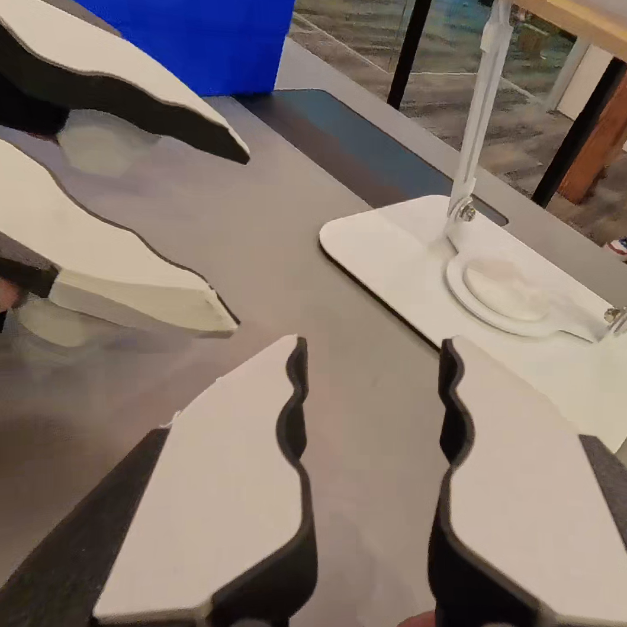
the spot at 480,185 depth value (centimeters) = 45.9
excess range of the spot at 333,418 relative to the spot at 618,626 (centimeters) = 16.6
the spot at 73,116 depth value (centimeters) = 20.4
